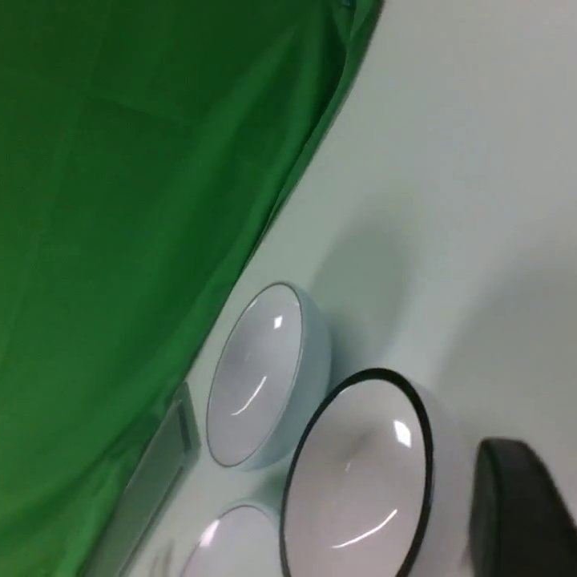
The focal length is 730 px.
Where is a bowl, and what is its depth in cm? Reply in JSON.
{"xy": [272, 373], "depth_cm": 52.8}
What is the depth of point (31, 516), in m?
0.763
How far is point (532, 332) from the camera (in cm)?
33.3
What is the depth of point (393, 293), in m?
0.447
